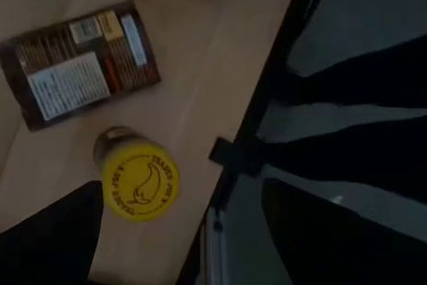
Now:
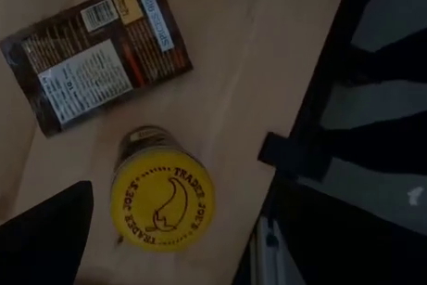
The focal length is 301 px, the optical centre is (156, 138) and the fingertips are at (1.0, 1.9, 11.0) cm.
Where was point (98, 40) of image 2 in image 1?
[84, 52]
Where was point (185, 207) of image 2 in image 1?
[158, 186]
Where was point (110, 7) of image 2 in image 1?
[96, 26]
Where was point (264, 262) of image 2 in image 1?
[211, 244]
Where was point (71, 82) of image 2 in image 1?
[57, 85]
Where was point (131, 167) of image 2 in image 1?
[117, 154]
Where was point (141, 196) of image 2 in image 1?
[125, 176]
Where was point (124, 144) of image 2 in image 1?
[102, 140]
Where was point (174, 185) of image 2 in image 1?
[150, 168]
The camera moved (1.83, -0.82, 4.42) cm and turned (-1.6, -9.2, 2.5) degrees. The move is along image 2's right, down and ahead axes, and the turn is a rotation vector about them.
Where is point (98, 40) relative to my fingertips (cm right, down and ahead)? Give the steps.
In image 1: (84, 52)
Lens distortion: small
Corrected for the turn = (84, 52) rotated by (1.6, 9.2, -2.5) degrees = (129, 47)
Parallax in x = 129 - 98 = 31 px
Pixels from centre = 129 - 156 = -27 px
Depth = (focal length * move right - pixels from centre * move ahead) / parallax = (301 * 1.83 - (-27) * 4.42) / 31 = (550.83 - (-119.34)) / 31 = 670.17 / 31 = 21.6 cm
Right of the camera = (x - centre x) * depth / focal length = (98 - 156) * 21.6 / 301 = -4.2 cm
Down from the camera = (y - centre y) * depth / focal length = (40 - 138) * 21.6 / 301 = -7.0 cm
From the fingertips = (right, down, depth) - fingertips = (-4.2, -7.0, 21.6) - (1.0, 1.9, 11.0) = (-5.2, -8.9, 10.6) cm
Would the fingertips close on that exact spot? no
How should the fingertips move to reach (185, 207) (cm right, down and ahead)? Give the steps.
In image 1: (158, 186)
Lens distortion: small
Corrected for the turn = (158, 186) rotated by (1.6, 9.2, -2.5) degrees = (209, 177)
Parallax in y = 177 - 207 = -30 px
Pixels from centre = 177 - 138 = 39 px
Depth = (focal length * move down - pixels from centre * move ahead) / parallax = (301 * (-0.82) - 39 * 4.42) / (-30) = (-246.82 - 172.38) / (-30) = -419.2 / (-30) = 14.0 cm
Right of the camera = (x - centre x) * depth / focal length = (185 - 156) * 14.0 / 301 = 1.3 cm
Down from the camera = (y - centre y) * depth / focal length = (207 - 138) * 14.0 / 301 = 3.2 cm
From the fingertips = (right, down, depth) - fingertips = (1.3, 3.2, 14.0) - (1.0, 1.9, 11.0) = (0.3, 1.3, 3.0) cm
Would the fingertips close on that exact spot? no
